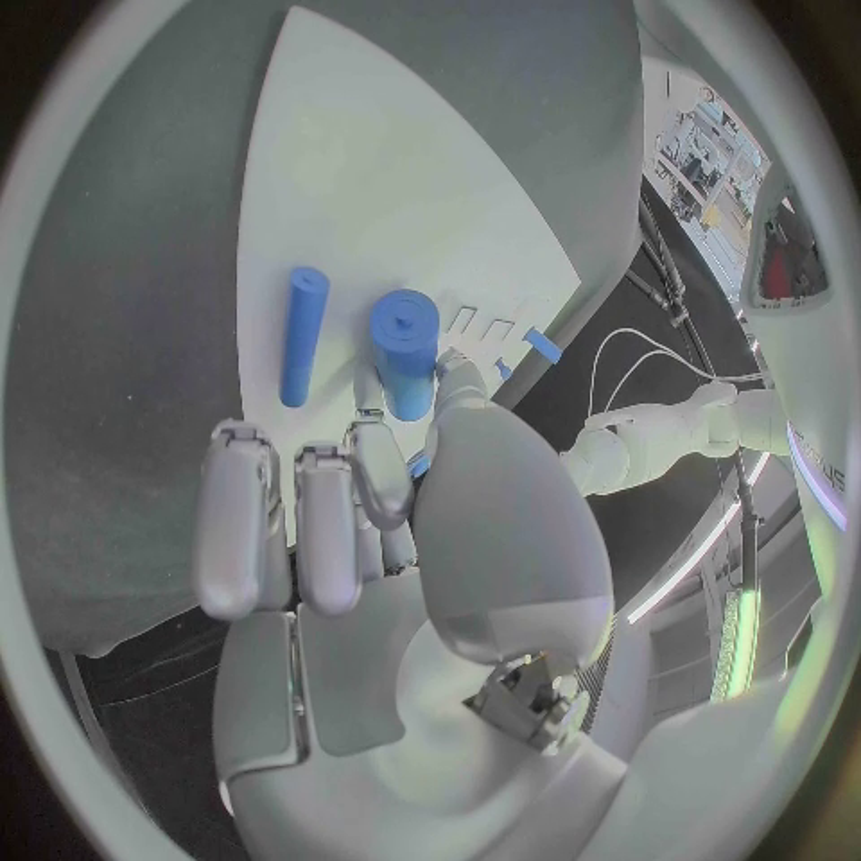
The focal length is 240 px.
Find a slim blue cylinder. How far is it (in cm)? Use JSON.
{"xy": [302, 332], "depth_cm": 7.6}
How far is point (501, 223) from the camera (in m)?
0.117
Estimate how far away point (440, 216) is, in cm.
9.2
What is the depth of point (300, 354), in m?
0.082
